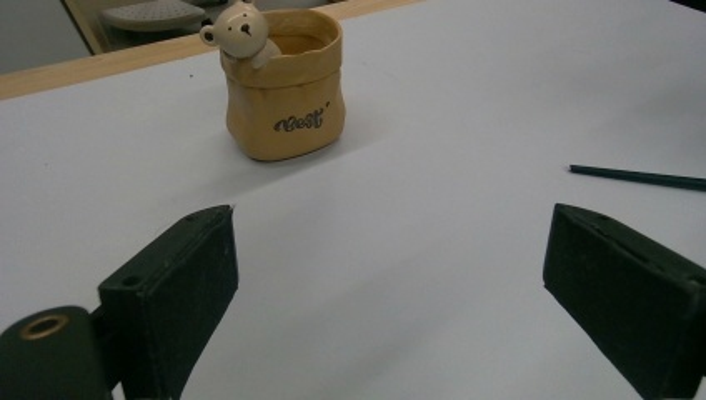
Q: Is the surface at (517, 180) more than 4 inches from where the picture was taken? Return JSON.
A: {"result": true}
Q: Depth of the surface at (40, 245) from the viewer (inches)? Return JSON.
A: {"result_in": 8.3}
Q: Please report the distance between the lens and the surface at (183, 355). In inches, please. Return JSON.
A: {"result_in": 2.8}
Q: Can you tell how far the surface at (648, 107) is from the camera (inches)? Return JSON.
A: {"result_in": 12.3}
